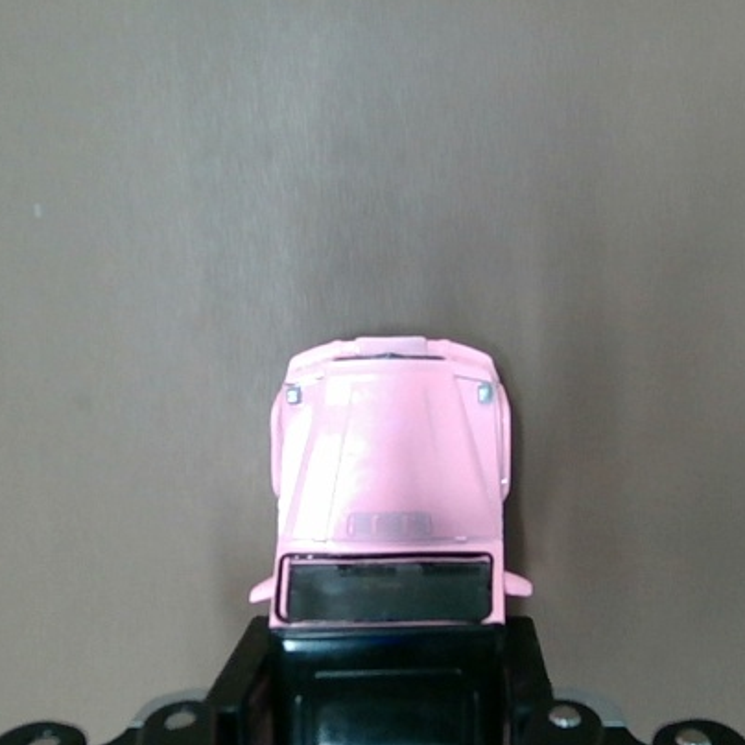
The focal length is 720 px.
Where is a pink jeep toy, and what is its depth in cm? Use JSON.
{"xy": [390, 428], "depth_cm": 14.1}
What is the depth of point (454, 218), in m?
0.17
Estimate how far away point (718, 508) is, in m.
0.17
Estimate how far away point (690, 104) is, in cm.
16.3
